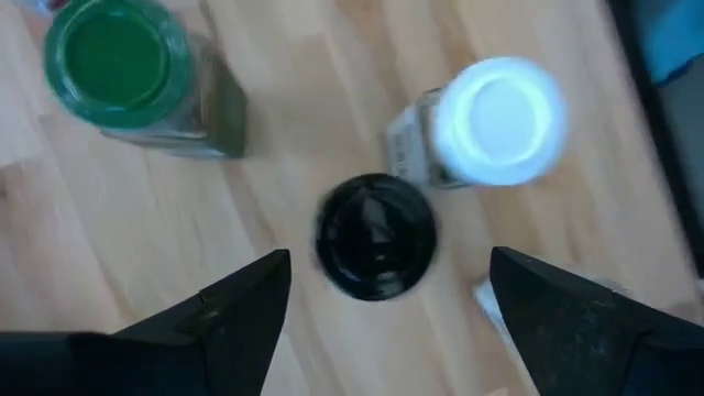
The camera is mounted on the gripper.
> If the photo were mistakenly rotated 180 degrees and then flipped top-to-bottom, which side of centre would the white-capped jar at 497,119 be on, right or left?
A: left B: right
A
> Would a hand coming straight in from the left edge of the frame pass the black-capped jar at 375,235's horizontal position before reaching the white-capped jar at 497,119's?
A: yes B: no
A
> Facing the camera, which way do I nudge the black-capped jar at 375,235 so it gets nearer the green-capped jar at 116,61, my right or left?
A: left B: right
B
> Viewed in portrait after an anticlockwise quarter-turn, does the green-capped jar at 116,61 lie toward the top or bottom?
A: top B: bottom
B
